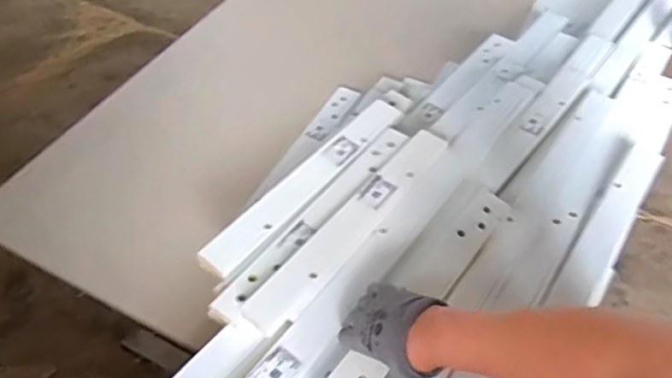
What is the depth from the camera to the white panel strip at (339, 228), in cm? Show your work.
Edges: (253, 327), (440, 139)
Physical span across the line of sight ~ 36.8 cm
Span in the image = sqrt((440 - 253)**2 + (327 - 139)**2) = 265 px
Focal length ~ 580 px
Distance = focal length * physical span / span in the image = 580 * 36.8 / 265 = 80.5 cm
